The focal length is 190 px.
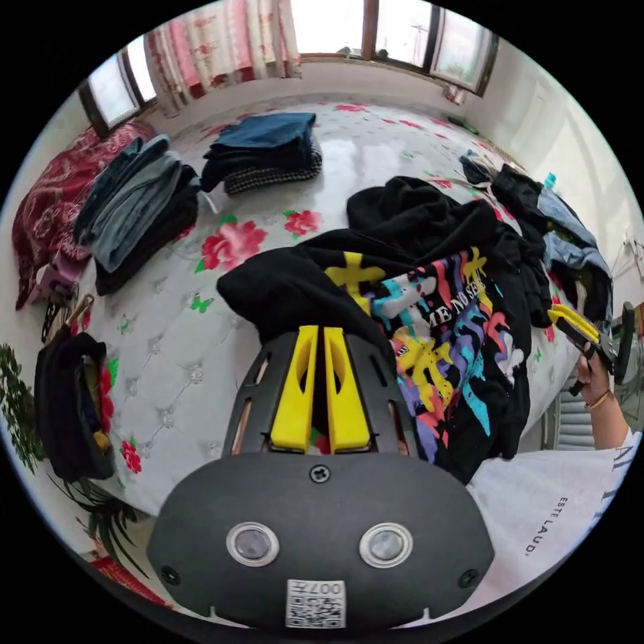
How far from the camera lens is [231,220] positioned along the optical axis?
0.496m

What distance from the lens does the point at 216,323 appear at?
411 mm

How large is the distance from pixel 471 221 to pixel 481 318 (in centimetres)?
23.9

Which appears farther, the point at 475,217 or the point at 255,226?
the point at 255,226

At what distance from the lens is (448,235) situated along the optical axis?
35.5 centimetres

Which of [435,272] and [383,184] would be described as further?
[383,184]

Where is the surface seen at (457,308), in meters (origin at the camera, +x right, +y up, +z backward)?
(0.295, 0.043, -0.361)

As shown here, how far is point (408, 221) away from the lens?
37.1 cm

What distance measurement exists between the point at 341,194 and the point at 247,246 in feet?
1.117

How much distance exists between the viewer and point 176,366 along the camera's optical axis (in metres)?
0.382

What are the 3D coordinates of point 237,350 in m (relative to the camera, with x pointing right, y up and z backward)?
(-0.195, -0.049, -0.394)

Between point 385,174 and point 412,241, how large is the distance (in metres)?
0.427

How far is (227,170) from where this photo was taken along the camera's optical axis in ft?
1.359

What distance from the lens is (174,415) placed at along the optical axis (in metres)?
0.351

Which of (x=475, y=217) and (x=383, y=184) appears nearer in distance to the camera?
(x=475, y=217)

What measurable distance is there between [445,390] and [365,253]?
325mm

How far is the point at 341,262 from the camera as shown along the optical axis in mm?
368

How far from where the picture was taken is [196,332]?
1.329 feet

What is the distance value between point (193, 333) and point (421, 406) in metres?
0.544

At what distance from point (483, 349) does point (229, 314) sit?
24.72 inches

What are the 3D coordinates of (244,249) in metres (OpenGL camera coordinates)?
(-0.221, 0.216, -0.464)
